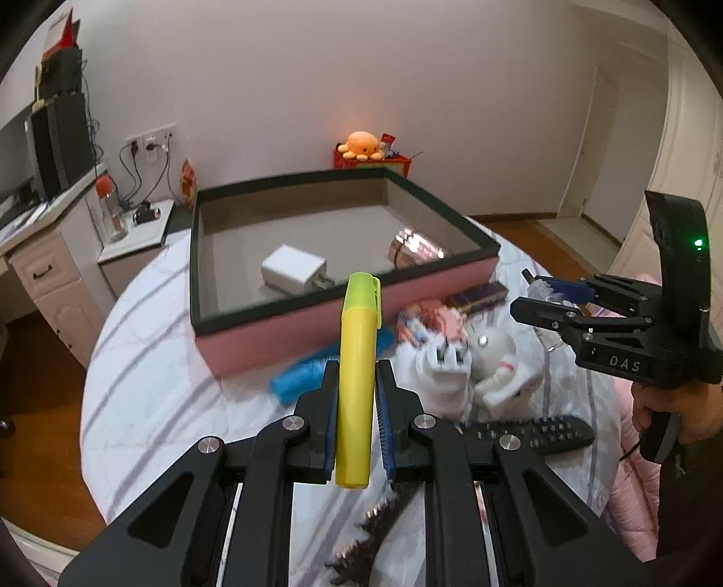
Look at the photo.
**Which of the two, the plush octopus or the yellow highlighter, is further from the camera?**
the plush octopus

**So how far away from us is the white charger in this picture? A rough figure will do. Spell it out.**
twenty-four centimetres

